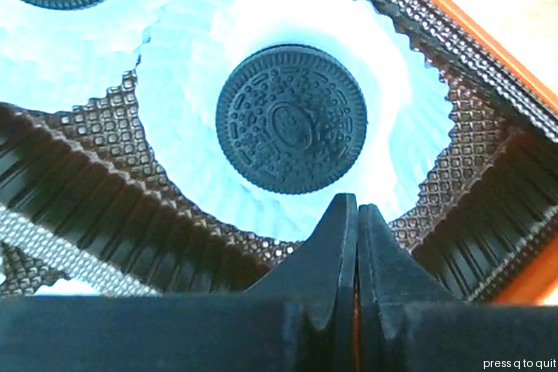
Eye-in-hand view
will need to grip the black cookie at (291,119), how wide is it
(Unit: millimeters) approximately 45 millimeters
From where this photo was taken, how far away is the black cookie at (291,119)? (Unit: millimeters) approximately 160 millimeters
